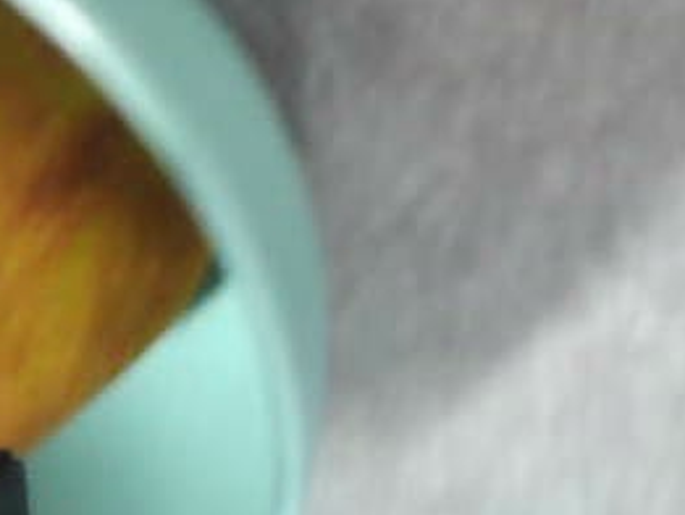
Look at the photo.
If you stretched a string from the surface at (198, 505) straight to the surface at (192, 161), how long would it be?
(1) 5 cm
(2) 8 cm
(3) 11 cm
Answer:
2
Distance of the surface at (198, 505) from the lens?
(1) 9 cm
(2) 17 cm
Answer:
2
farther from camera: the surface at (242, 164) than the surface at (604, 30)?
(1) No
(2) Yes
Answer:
1
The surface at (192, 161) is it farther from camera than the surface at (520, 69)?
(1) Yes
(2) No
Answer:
2
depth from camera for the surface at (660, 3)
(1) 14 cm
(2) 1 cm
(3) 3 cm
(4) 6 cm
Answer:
1
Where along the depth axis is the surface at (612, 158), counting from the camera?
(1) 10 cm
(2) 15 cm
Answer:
2
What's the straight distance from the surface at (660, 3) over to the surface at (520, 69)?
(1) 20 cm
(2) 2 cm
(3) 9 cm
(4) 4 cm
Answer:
2
